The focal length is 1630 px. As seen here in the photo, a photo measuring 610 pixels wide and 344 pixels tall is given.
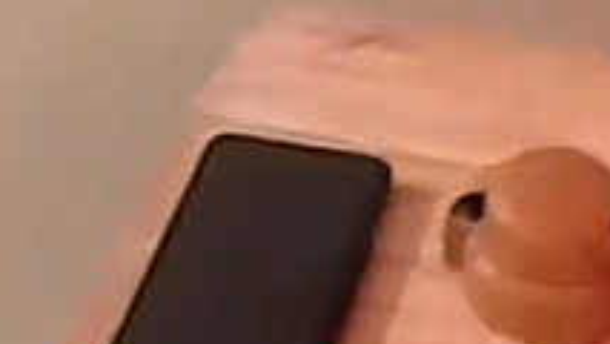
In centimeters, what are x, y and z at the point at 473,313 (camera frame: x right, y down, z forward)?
(6.1, 5.1, 58.4)

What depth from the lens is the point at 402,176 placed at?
0.641 m

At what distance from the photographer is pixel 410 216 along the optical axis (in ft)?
2.052

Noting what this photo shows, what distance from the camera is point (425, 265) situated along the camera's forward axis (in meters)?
0.605

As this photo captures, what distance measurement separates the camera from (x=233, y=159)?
0.648 metres

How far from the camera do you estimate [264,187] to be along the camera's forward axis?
2.080 ft

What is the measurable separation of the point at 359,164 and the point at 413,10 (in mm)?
226

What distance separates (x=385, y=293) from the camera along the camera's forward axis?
1.957ft

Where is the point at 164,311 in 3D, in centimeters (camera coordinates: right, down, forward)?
(-5.1, 5.0, 58.9)

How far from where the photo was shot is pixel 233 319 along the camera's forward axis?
23.01 inches

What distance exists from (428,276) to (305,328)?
52 millimetres

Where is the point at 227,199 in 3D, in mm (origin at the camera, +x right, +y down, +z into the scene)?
(-30, 11, 630)

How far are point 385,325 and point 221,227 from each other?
7.7 cm

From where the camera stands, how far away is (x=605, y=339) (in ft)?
1.868

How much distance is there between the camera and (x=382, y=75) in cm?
68.9
